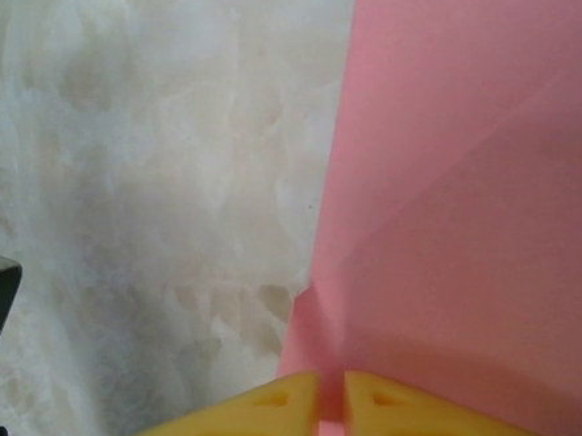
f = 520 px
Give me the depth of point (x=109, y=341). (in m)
The camera sees point (x=109, y=341) at a depth of 0.175 metres.
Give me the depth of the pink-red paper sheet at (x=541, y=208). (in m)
The camera sees the pink-red paper sheet at (x=541, y=208) at a depth of 0.062 metres.
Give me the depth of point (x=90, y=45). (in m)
The camera sees point (x=90, y=45) at a depth of 0.148 metres.
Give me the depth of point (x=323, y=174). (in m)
The camera sees point (x=323, y=174) at a depth of 0.091 metres.
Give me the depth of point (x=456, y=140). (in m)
The camera sees point (x=456, y=140) at a depth of 0.070 metres.
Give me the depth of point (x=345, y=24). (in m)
The camera sees point (x=345, y=24) at a depth of 0.081 metres.
